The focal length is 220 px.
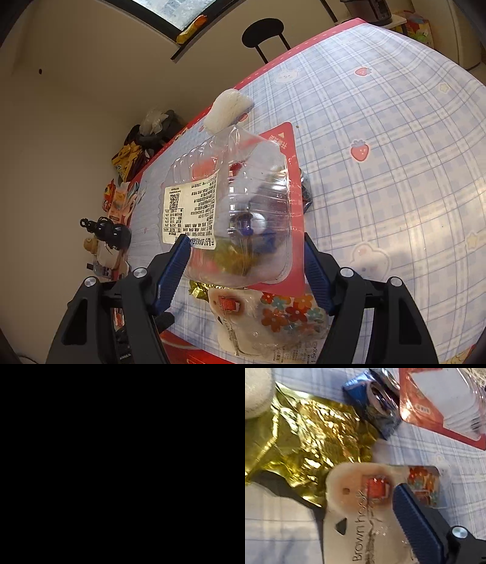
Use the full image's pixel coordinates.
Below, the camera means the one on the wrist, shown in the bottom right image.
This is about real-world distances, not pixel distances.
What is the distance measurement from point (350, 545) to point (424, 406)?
134mm

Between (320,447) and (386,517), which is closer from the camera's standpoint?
(320,447)

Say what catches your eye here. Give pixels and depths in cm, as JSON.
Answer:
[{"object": "crushed blue can", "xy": [373, 403], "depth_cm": 23.2}]

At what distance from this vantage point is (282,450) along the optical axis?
0.532ft

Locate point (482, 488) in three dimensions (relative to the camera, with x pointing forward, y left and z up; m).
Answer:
(0.396, -0.233, -0.052)

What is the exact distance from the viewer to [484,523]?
36.1cm

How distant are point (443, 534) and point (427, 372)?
0.14 meters

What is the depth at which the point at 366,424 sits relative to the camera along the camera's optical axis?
24.3 centimetres

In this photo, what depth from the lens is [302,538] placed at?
0.17 m

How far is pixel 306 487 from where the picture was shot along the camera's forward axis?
0.17 meters

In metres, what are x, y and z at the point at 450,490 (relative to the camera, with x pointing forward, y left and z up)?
(0.320, -0.129, -0.040)

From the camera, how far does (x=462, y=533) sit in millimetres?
80

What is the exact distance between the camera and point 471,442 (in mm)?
226

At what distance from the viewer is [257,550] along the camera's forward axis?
0.14 metres

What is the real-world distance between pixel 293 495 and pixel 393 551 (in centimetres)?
11.4

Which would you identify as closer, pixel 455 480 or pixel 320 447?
pixel 320 447

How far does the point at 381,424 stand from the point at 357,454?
0.05 meters
